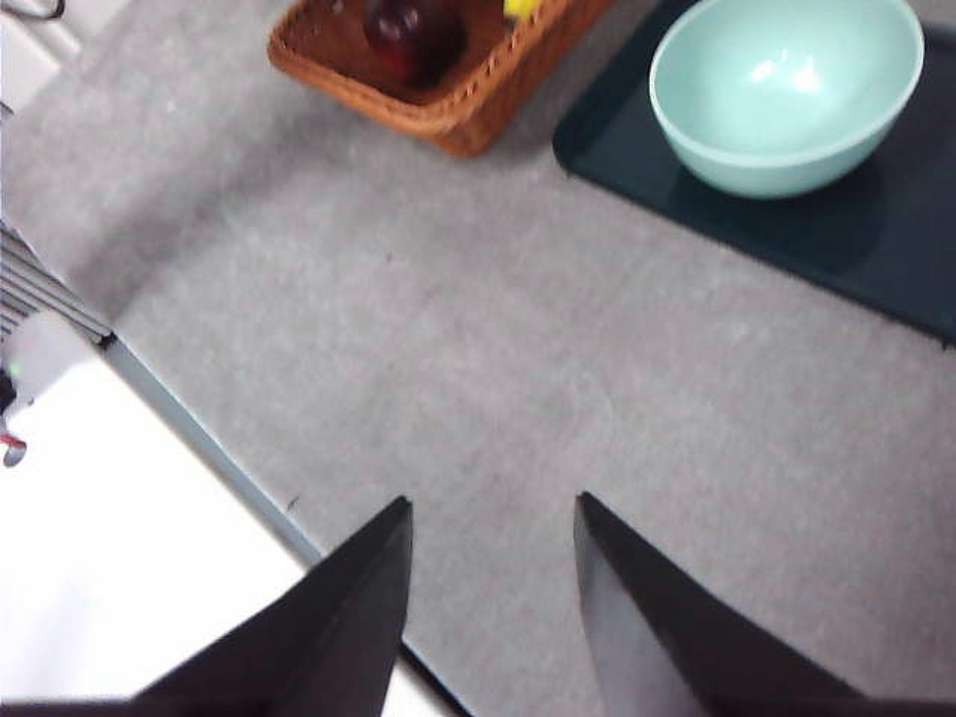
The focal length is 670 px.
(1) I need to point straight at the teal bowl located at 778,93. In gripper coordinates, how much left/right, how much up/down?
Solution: 6.3 in to the right, then 2.9 in up
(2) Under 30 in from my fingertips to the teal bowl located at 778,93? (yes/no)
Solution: yes
